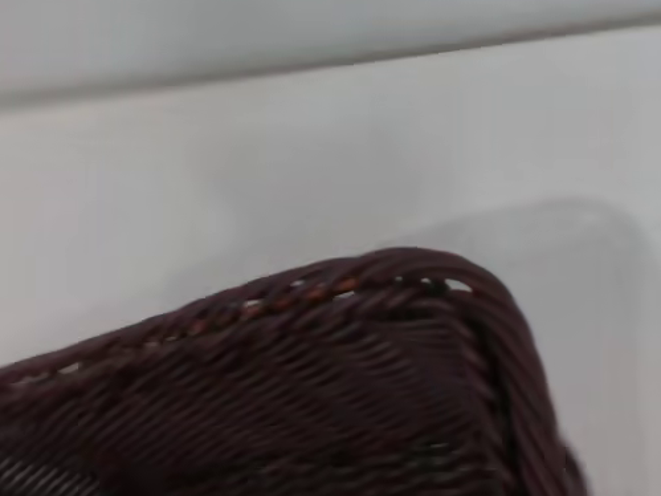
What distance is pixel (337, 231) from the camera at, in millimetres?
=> 416
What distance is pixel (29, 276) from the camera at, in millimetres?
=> 457
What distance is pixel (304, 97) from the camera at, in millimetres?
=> 440
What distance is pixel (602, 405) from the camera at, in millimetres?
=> 342
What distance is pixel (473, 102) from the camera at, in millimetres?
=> 399
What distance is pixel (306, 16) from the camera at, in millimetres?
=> 415
